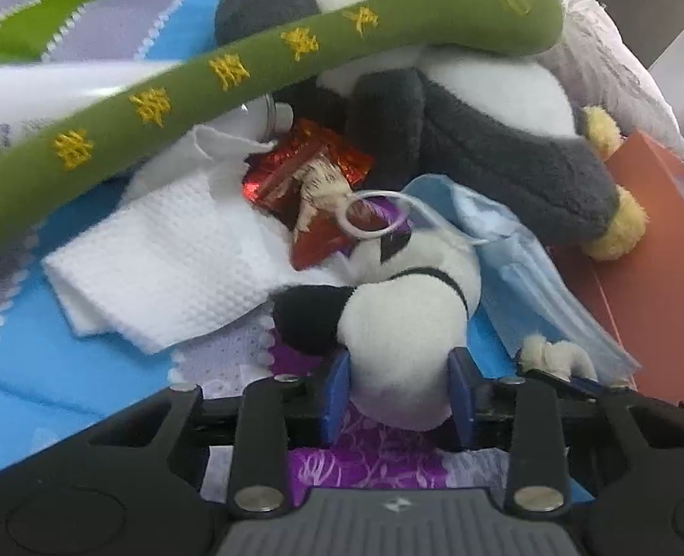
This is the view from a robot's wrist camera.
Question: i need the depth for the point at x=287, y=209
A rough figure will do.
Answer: 24 cm

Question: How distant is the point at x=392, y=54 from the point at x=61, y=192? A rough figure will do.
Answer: 18 cm

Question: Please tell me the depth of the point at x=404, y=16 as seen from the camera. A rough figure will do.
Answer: 23 cm

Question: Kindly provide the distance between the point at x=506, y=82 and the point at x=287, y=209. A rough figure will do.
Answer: 15 cm

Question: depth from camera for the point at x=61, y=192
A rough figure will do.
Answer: 16 cm

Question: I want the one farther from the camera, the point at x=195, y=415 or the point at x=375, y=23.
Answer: the point at x=375, y=23

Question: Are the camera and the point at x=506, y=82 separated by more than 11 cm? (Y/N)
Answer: Y

